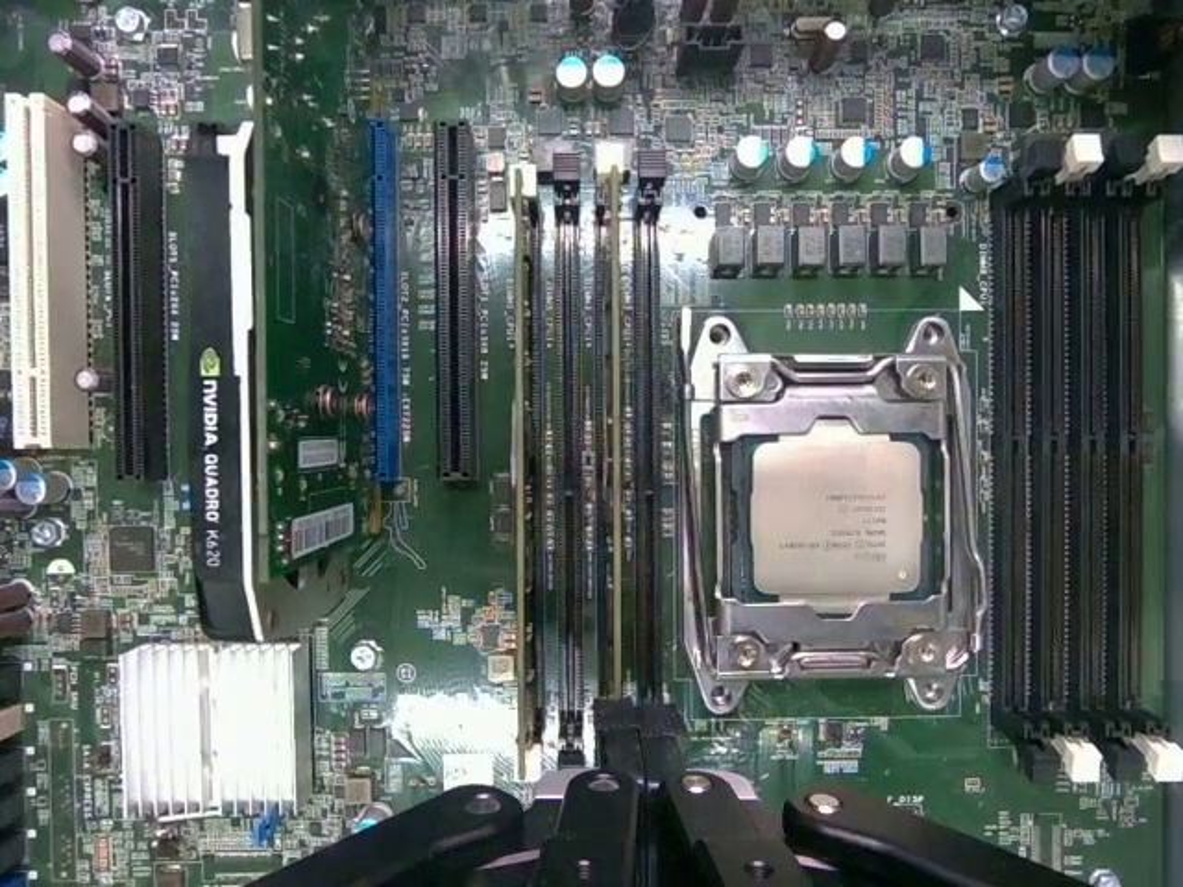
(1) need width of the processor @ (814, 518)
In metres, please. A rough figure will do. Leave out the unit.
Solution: 0.04
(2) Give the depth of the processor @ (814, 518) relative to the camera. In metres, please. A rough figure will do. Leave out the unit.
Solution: 0.18
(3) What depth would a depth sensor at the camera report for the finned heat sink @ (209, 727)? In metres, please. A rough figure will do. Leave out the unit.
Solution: 0.18
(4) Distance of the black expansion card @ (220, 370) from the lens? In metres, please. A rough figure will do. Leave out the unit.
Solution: 0.12
